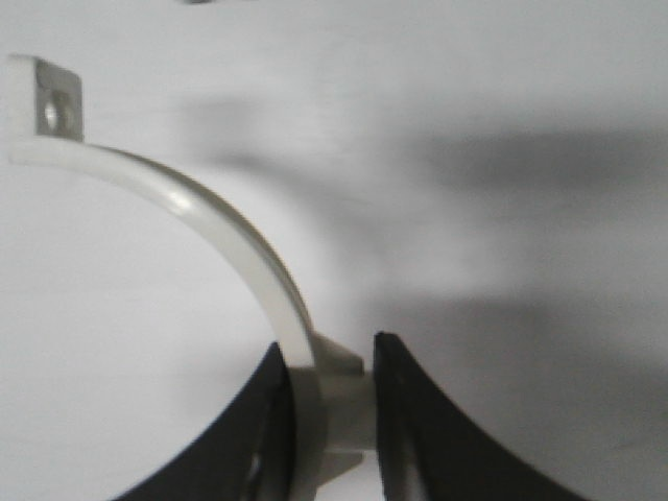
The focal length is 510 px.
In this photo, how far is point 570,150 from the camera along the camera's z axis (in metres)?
0.152

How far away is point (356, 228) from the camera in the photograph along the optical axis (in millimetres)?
162

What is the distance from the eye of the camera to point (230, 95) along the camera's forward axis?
163mm

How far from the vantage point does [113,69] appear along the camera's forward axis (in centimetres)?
16.6

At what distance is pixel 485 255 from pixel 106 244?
0.123 metres

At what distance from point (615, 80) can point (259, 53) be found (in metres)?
0.105

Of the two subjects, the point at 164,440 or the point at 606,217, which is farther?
the point at 164,440

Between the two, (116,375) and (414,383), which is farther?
(116,375)

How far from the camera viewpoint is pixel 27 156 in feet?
0.344

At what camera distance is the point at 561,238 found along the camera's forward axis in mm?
155

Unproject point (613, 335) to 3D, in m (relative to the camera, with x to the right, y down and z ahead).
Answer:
(0.085, 0.029, 0.155)

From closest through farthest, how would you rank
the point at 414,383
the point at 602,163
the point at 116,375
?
the point at 414,383
the point at 602,163
the point at 116,375

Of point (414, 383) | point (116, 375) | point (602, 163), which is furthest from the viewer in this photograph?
point (116, 375)

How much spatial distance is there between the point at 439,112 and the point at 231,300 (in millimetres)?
89

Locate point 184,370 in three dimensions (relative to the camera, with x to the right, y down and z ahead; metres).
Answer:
(-0.049, 0.044, 0.173)

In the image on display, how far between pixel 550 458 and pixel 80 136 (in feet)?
0.527

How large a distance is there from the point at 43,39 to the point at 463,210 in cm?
14.5

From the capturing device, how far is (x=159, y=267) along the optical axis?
0.171 metres

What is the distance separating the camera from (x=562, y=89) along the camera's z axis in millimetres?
151

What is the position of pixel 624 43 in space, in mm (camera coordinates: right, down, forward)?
(84, -56, 148)

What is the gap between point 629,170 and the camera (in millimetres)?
151

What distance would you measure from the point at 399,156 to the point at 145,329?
10.1 centimetres

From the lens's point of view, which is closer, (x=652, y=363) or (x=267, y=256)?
(x=267, y=256)
